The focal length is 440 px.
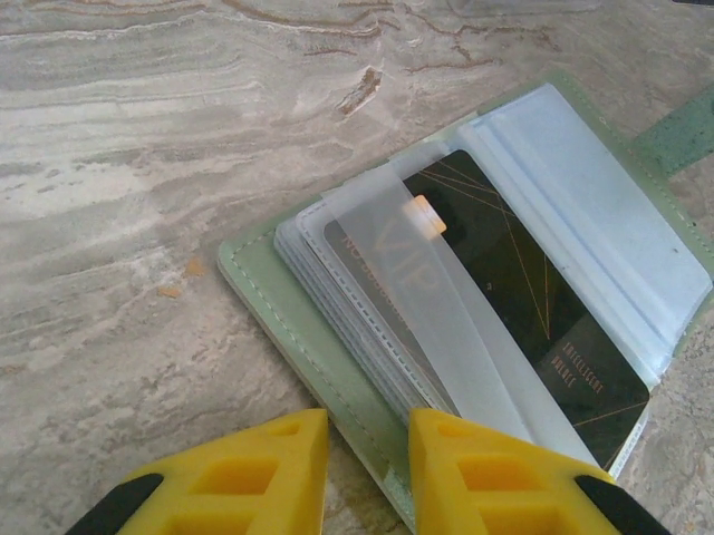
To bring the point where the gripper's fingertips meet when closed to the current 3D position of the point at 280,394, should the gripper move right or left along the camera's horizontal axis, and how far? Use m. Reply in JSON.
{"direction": "left", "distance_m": 0.020}

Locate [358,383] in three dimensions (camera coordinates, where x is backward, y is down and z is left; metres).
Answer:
(-0.104, 0.027, 0.001)

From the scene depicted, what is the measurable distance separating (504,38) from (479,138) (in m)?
0.069

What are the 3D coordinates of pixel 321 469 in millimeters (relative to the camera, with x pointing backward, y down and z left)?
(-80, 37, 7)

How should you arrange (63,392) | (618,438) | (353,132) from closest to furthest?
(63,392)
(618,438)
(353,132)

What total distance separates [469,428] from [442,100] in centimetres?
11.3

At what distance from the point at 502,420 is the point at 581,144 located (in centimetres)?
11.4

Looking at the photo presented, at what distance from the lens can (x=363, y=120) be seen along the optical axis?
5.28 inches

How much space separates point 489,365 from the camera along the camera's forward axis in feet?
0.334

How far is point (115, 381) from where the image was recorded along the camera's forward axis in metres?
0.087

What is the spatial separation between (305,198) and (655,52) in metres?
0.216

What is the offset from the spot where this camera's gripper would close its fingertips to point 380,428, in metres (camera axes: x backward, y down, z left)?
(-0.008, 0.002, -0.003)

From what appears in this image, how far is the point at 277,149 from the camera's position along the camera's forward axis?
4.70 inches

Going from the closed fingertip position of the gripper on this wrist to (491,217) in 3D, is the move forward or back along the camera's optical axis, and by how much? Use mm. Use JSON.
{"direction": "forward", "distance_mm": 26}

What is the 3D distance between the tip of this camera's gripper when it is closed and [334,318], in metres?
0.026

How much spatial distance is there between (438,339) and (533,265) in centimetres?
3.9

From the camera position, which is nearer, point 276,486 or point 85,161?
point 276,486

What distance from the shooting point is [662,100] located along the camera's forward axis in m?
0.207

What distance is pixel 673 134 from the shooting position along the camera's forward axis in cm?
17.9

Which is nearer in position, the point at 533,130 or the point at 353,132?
the point at 353,132

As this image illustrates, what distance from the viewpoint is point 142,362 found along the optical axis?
90mm

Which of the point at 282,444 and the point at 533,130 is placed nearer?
the point at 282,444

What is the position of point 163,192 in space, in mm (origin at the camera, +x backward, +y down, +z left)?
(-104, -18, 47)

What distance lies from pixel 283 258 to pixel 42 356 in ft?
0.167

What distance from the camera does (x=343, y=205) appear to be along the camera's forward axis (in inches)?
4.00

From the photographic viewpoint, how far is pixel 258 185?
0.114 m

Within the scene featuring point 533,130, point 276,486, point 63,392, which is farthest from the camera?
point 533,130
